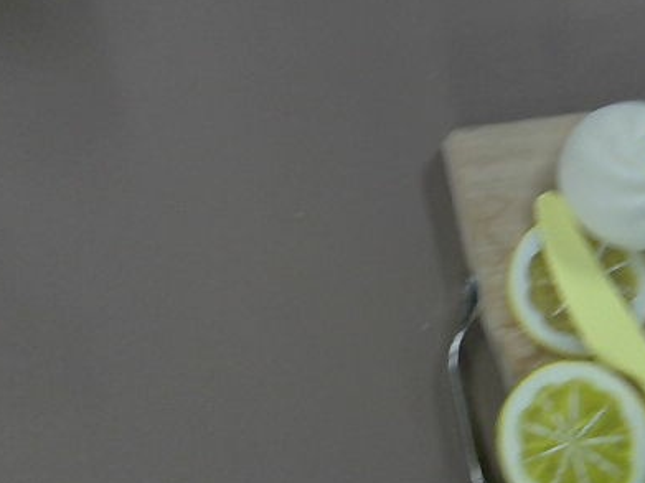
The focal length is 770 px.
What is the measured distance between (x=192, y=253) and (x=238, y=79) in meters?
0.07

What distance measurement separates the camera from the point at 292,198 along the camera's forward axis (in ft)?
1.03

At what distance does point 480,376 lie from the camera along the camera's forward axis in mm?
299

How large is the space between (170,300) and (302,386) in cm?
6.2

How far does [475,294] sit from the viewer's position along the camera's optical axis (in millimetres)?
301

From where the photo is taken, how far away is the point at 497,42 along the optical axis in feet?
1.05

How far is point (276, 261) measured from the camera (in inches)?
12.17

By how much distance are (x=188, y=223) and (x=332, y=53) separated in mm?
93

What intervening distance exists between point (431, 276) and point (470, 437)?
2.54 inches

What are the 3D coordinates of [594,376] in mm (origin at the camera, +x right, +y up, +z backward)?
(96, -48, -266)

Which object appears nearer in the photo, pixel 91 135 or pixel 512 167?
pixel 512 167

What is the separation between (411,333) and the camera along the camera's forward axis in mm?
303

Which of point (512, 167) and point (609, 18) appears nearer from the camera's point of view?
point (512, 167)

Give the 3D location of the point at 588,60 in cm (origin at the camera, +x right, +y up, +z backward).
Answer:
(11.3, 7.7, -31.7)

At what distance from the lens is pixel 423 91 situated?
1.044 ft

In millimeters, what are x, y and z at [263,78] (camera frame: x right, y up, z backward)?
(-25, 68, -321)

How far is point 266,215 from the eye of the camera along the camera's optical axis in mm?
312

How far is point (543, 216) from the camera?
28.3cm

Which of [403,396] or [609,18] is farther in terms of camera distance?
[609,18]

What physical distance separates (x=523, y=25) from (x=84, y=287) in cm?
21.1

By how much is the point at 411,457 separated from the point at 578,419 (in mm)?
66
